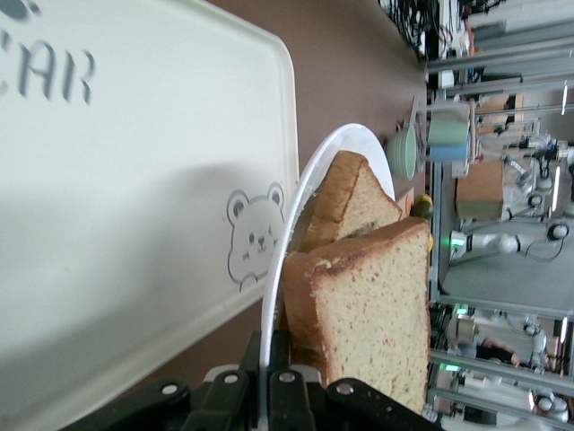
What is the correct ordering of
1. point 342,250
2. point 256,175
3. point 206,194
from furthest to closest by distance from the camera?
1. point 256,175
2. point 206,194
3. point 342,250

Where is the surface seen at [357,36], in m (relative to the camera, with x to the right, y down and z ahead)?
(0.122, -0.330, 0.622)

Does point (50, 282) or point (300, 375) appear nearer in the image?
point (300, 375)

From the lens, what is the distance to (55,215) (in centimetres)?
19.2

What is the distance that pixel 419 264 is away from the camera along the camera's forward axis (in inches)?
8.28

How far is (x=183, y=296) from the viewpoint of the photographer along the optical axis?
277 mm

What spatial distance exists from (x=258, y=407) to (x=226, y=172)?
22.6 cm

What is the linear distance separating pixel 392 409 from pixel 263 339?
5.6 cm

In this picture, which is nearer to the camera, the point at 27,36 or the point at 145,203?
the point at 27,36

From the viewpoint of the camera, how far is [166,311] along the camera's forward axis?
10.34 inches

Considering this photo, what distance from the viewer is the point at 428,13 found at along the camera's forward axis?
3.672 ft

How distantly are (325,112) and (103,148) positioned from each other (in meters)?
0.36

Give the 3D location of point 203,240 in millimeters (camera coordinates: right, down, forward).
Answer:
(-73, 17, 294)

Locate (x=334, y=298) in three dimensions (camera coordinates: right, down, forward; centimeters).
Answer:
(1.9, 3.4, 14.8)

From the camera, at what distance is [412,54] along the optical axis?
42.11 inches

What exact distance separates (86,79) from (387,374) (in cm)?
24.1

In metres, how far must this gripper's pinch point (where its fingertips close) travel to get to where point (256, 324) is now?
0.21

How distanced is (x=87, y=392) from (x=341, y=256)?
181 mm

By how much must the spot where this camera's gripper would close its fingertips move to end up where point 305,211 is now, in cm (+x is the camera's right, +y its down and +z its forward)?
(1.8, -6.6, 1.9)

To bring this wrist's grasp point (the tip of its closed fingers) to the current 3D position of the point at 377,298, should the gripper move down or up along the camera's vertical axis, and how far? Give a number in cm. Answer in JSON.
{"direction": "up", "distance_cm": 2.3}

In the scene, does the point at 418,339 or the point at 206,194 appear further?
the point at 206,194

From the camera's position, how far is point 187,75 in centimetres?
27.2

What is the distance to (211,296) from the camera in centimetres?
30.5

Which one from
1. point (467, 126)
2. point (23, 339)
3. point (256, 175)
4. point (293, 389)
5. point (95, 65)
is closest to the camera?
point (293, 389)

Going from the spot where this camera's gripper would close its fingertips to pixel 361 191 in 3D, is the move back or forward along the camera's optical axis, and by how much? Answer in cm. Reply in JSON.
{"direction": "forward", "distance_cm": 2.6}

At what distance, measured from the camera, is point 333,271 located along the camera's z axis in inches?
5.80

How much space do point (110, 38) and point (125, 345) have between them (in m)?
0.20
